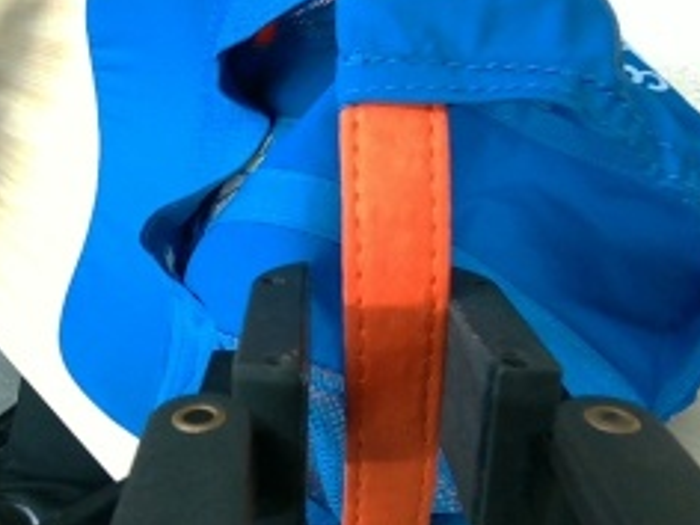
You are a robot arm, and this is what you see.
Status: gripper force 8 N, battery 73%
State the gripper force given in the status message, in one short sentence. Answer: The gripper force is 8 N.
The orange strap near (393, 306) further away than pixel (108, 54)? Yes or no? Answer: No
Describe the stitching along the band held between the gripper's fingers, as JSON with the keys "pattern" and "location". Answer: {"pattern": "dashed lines of stitching", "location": "along both long edges"}
Tell me the distance from the viewpoint to pixel (292, 398). No need to be exact. Answer: About 7cm from the camera.
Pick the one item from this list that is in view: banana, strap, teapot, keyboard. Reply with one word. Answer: Strap
Check: pixel (188, 78) nearer than 30cm to camera? Yes or no? Answer: Yes
how far away is pixel (126, 25) from the orange strap near (393, 306)
No need to be exact. Answer: Roughly 17cm in a straight line.
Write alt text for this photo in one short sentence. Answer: A black gripper holds an orange strap in front of blue fabric.
